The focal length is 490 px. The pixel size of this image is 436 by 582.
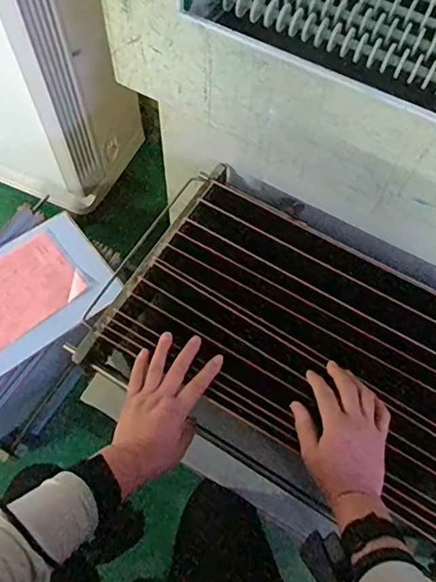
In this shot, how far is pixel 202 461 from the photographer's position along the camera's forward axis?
965 millimetres

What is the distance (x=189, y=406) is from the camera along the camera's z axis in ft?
2.233

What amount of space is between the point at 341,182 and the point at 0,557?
663 mm

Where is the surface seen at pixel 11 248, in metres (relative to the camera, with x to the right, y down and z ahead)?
(-0.558, -0.121, 1.337)

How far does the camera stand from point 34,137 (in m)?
1.778

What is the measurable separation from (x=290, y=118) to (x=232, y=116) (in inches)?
4.56

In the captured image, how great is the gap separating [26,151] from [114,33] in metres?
1.176

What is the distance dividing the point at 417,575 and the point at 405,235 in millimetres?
513

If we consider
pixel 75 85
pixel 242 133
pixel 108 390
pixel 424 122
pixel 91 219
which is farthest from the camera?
pixel 91 219

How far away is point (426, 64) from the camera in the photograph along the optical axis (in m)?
0.658

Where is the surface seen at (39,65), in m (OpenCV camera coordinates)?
(-0.449, -0.568, 1.178)

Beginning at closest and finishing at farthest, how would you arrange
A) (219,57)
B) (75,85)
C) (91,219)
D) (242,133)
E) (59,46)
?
(219,57), (242,133), (59,46), (75,85), (91,219)

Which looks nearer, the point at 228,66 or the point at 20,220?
the point at 228,66

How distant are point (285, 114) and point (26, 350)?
85.6cm

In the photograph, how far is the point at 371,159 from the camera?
716 mm

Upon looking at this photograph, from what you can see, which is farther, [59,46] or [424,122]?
[59,46]

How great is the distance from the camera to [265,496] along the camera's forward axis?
88.8 centimetres

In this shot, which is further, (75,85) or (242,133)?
(75,85)

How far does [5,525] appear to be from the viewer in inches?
18.92

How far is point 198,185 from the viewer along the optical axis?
91.7 cm

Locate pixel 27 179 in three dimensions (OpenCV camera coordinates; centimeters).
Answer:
(-72.2, -42.7, 183.5)

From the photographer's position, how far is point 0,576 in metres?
0.455

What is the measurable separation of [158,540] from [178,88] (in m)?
0.769
